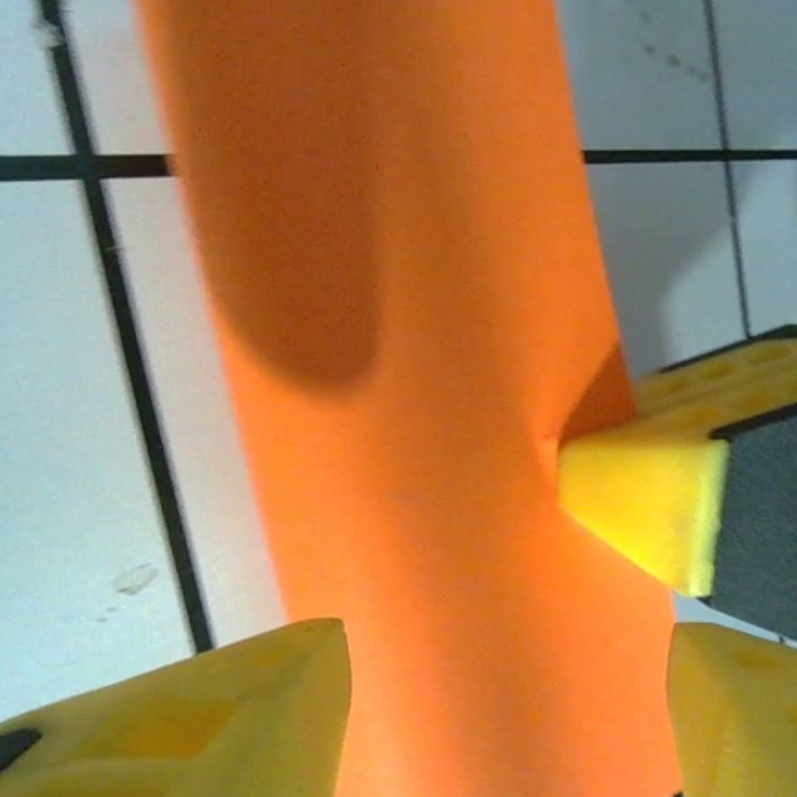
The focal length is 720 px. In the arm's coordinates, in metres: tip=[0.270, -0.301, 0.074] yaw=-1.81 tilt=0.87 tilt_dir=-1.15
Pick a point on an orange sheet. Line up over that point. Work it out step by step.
Orange sheet: pixel (436, 244)
Where the gripper would land: (289, 576)
Error right in the picture ≈ 0.019 m
Error up in the picture ≈ 0.064 m
Picture right, in the arm's axes = (cos(yaw), sin(yaw)) = (cos(-1.81), sin(-1.81)) = (-0.237, -0.972)
Picture up, in the arm's axes = (-sin(yaw), cos(yaw)) = (0.972, -0.237)
Move = error right × picture right + error up × picture up = 0.019 × (-0.237, -0.972) + 0.064 × (0.972, -0.237) = (0.058, -0.034) m
New position = tip + move = (0.270, -0.301) + (0.058, -0.034) = (0.328, -0.335) m
Distance to move = √(0.058² + (-0.034)²) = 0.067 m
Already lined up (within 0.02 m)? 0.067 ≥ 0.02, so no
